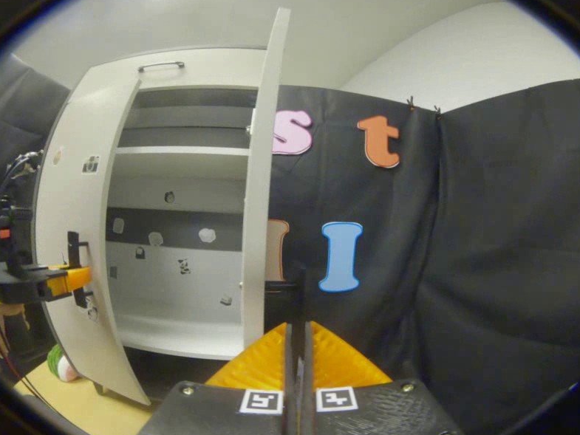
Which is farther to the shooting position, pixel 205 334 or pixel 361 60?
pixel 361 60

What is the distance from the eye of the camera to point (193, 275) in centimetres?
75.5

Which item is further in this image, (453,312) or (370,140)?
(370,140)

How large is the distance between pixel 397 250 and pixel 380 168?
319 millimetres

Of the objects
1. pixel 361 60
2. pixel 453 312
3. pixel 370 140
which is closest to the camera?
pixel 453 312

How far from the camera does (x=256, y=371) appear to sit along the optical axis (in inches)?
3.30

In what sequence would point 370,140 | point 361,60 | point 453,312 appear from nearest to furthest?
point 453,312 → point 370,140 → point 361,60

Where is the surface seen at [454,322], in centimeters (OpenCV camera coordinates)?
(52.2, 37.2, 54.1)

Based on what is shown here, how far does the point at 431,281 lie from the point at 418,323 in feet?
0.608

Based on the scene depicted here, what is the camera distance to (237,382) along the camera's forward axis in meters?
0.074

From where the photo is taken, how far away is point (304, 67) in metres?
1.855

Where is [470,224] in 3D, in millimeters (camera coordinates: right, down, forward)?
(587, 18, 604)

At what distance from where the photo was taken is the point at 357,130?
29.61 inches

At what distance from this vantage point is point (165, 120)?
60.7 centimetres

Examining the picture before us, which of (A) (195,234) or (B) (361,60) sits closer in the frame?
(A) (195,234)

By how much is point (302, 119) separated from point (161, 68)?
514 millimetres

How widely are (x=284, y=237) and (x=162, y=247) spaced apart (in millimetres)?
421

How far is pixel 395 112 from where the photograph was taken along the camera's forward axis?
788 mm

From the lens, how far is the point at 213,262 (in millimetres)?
770

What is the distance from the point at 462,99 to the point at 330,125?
0.844 m

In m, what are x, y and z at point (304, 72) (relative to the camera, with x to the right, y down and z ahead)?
(0.129, -1.645, 1.938)

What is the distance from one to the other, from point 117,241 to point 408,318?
109.1cm

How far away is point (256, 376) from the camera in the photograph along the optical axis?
7.9cm
